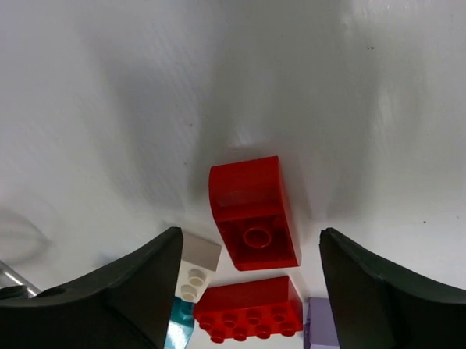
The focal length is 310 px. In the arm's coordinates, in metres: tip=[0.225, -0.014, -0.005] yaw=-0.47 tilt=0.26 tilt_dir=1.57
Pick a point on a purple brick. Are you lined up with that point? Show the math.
Purple brick: at (321, 347)
Where the gripper would land: (249, 235)
Error right in the picture: about 0.043 m
Error up in the picture: about -0.071 m
Picture right, in the arm's axes = (cos(yaw), sin(yaw)) = (cos(-0.47), sin(-0.47)) = (0.892, -0.453)
Picture up, in the arm's axes = (-sin(yaw), cos(yaw)) = (0.453, 0.892)
Move = error right * picture right + error up * picture up = 0.043 * (0.892, -0.453) + (-0.071) * (0.453, 0.892) = (0.006, -0.083) m
Goal = tip + move = (0.225, -0.014) + (0.006, -0.083) = (0.231, -0.097) m
Length of the move = sqrt(0.006^2 + (-0.083)^2) = 0.083 m
Lined up (within 0.02 m)? 0.083 >= 0.02, so no
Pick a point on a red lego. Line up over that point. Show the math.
Red lego: at (248, 197)
Where the gripper would land: (249, 235)
Error right in the picture: about 0.000 m
Error up in the picture: about 0.026 m
Picture right, in the arm's axes = (cos(yaw), sin(yaw)) = (cos(-0.47), sin(-0.47)) = (0.892, -0.453)
Picture up, in the arm's axes = (-sin(yaw), cos(yaw)) = (0.453, 0.892)
Move = error right * picture right + error up * picture up = 0.000 * (0.892, -0.453) + 0.026 * (0.453, 0.892) = (0.012, 0.023) m
Goal = tip + move = (0.225, -0.014) + (0.012, 0.023) = (0.237, 0.009) m
Length of the move = sqrt(0.012^2 + 0.023^2) = 0.026 m
Lined up to begin with (within 0.02 m)? 0.026 >= 0.02, so no
